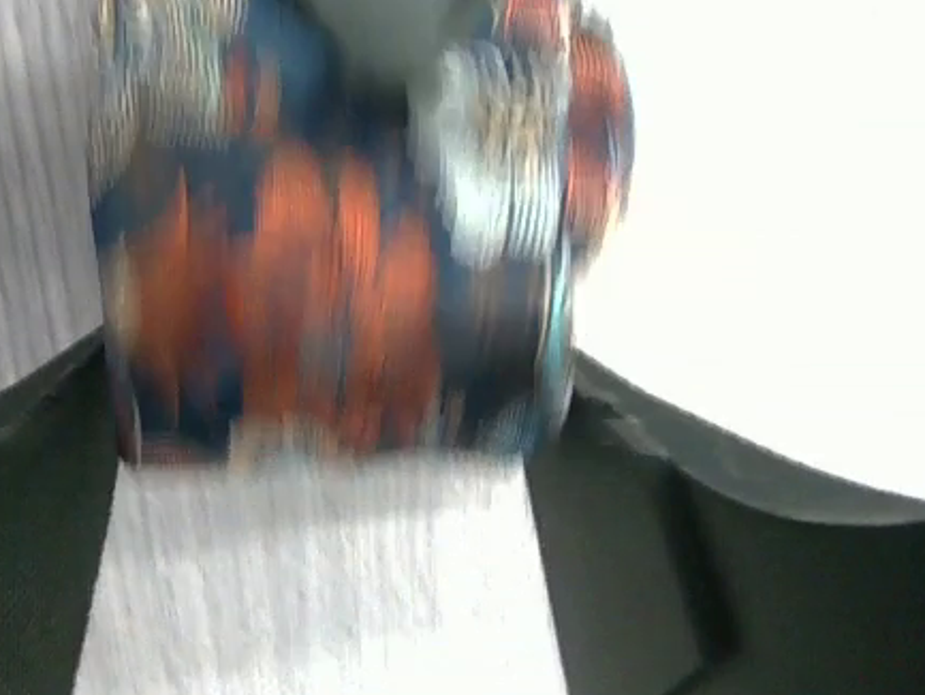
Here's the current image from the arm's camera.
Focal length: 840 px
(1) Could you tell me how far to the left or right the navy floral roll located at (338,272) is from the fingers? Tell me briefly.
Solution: Estimate: 0.2cm to the right.
